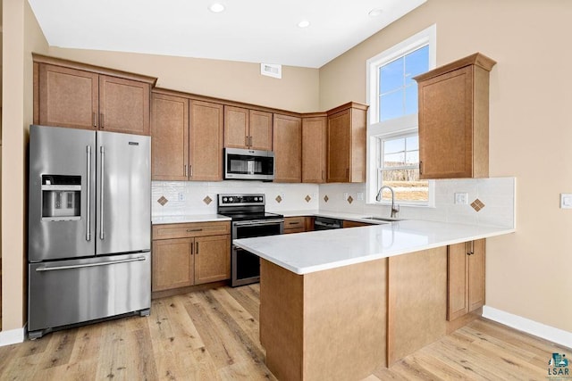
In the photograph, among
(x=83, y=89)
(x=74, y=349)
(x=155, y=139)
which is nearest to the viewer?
(x=74, y=349)

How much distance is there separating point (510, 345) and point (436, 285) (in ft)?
2.44

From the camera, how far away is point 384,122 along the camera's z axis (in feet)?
12.2

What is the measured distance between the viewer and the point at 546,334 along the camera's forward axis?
7.53ft

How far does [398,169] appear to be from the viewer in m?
3.70

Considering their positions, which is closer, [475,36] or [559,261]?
[559,261]

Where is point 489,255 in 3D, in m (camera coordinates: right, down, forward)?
(1.88, 0.60, 2.68)

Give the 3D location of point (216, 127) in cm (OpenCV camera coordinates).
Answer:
(-90, -82, 376)

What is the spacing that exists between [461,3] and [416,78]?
83 centimetres

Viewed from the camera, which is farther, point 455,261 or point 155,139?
point 155,139

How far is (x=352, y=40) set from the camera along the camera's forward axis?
3955mm

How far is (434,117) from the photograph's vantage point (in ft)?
9.13

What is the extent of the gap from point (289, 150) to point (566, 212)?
307 cm

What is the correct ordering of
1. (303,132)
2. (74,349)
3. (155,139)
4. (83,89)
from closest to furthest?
(74,349) → (83,89) → (155,139) → (303,132)

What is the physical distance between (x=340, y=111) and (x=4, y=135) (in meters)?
3.51

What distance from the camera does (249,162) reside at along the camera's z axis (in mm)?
3975

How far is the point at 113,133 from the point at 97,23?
4.33 feet

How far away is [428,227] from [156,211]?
3.10 metres

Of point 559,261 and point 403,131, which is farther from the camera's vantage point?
point 403,131

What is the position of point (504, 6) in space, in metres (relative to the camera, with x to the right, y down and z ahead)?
(1.92, -1.61, 2.54)

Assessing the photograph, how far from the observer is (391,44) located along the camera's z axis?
11.8 ft

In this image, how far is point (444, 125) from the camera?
2.71m

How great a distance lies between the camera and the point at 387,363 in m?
1.88
